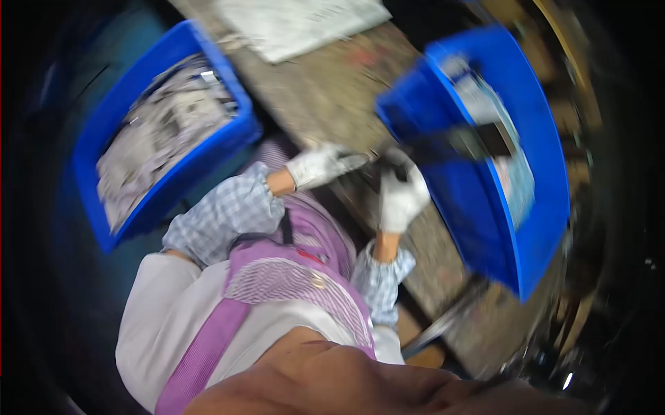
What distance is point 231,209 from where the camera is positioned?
28.9cm

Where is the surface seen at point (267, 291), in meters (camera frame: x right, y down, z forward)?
(-0.079, 0.088, 0.227)

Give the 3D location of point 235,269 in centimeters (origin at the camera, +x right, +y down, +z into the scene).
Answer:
(-12.6, 6.8, 24.3)

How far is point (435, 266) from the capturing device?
0.48 metres

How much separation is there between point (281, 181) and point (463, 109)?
0.857ft

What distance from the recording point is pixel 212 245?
0.945 feet

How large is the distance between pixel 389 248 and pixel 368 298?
4.91 inches

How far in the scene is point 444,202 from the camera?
421 mm

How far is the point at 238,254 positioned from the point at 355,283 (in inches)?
8.64

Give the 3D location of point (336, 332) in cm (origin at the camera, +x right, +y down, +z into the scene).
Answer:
(0.2, 14.8, 24.1)

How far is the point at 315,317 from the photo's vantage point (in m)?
0.25

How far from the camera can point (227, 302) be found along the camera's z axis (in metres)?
0.20

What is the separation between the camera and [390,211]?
28.6 centimetres

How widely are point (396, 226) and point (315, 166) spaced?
5.65 inches

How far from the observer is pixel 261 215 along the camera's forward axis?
28.5 centimetres

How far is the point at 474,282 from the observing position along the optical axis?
0.52m

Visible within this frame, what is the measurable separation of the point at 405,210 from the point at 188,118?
0.50 metres

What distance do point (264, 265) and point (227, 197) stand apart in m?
0.12
